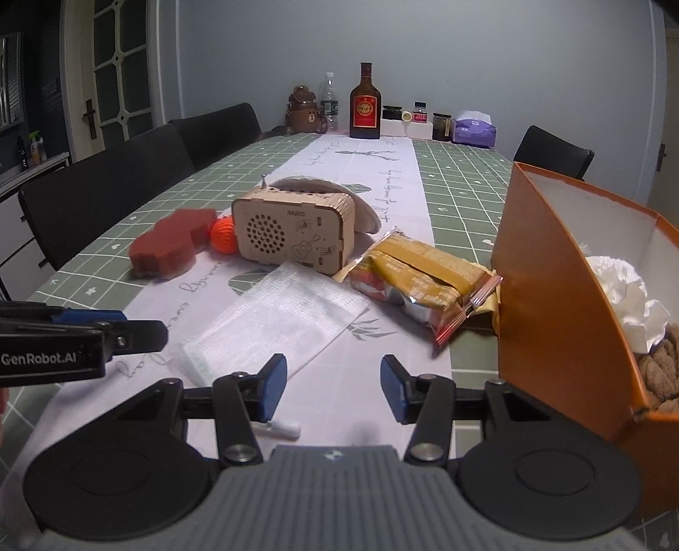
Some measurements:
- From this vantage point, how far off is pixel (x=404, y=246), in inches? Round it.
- 11 inches
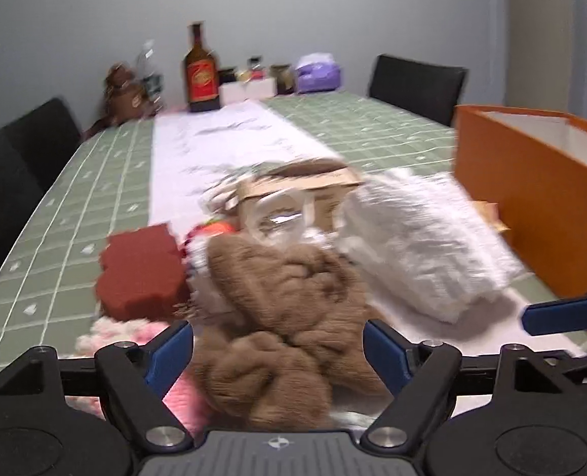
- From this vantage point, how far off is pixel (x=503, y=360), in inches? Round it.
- 3 inches
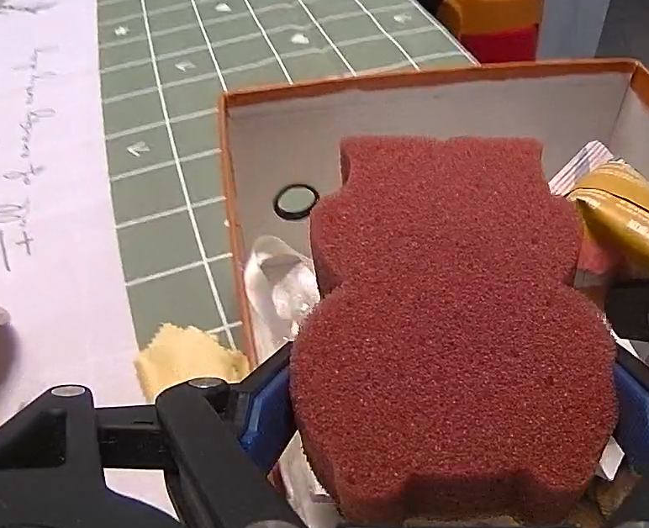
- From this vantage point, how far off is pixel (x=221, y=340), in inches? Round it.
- 13 inches
